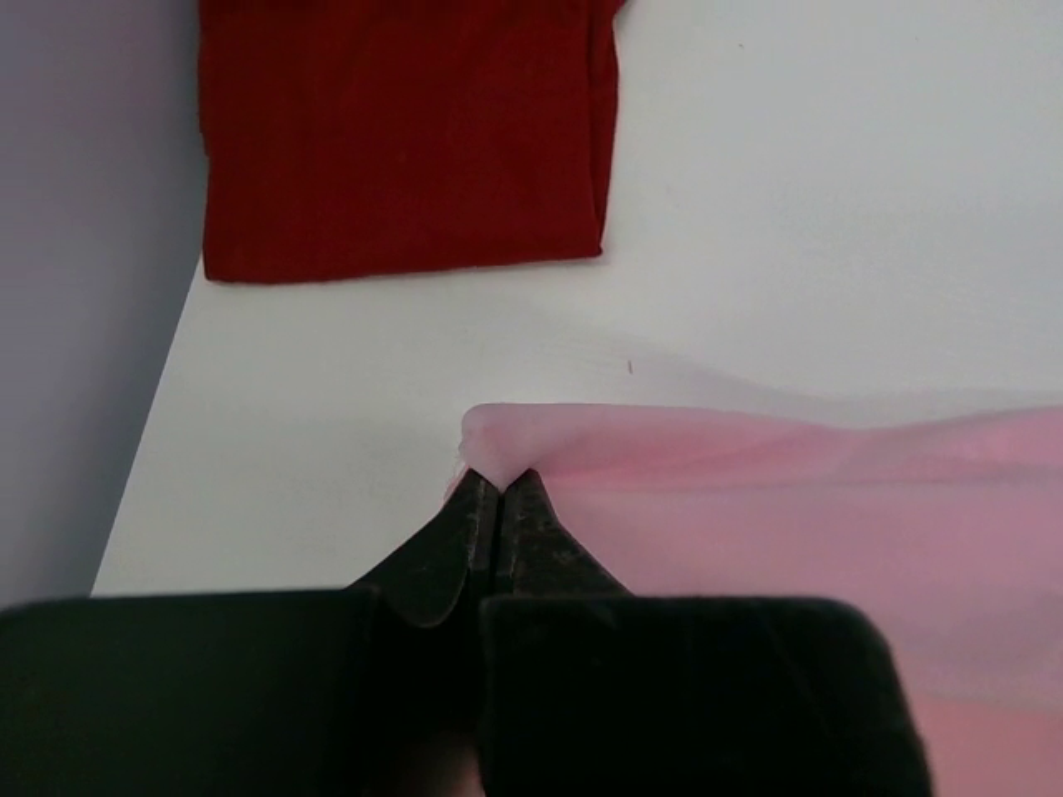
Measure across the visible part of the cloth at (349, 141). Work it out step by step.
Real size: about 24.6 cm
Opposite edges: (205, 141), (612, 141)
Size in pixels = 612 - 205 = 407 px
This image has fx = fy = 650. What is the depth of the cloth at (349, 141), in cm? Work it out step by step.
Distance = focal length * real size / size in pixels = 650 * 24.6 / 407 = 39.3 cm
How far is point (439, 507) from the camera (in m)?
0.35
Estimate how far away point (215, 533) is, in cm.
37.3
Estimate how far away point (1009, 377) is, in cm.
30.5
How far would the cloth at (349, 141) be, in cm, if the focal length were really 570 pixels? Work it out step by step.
Distance = focal length * real size / size in pixels = 570 * 24.6 / 407 = 34.5 cm
